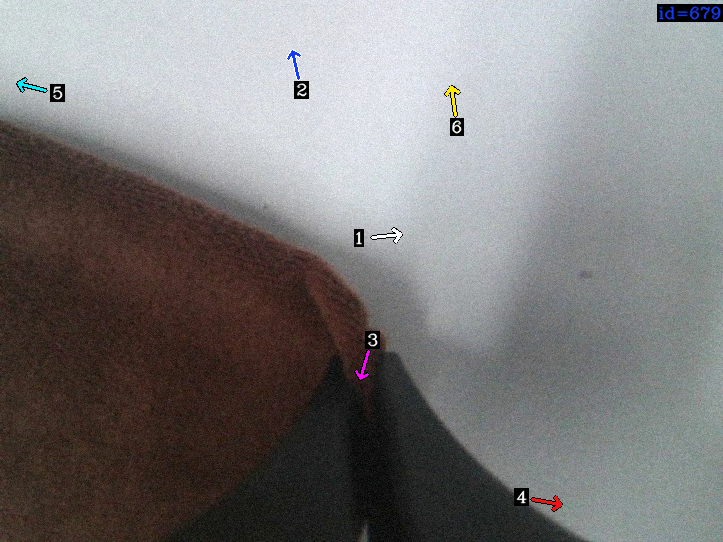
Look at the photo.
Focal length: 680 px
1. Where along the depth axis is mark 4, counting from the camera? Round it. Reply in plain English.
Approximately 17 centimetres.
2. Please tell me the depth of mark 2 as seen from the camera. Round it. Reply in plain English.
17 centimetres from the camera.
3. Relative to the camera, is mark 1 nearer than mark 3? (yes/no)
No.
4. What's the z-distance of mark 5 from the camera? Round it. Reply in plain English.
Somewhere near 17 centimetres.
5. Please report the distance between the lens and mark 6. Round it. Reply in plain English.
Close to 17 centimetres.
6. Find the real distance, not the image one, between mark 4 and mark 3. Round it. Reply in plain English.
It's about 9 centimetres.
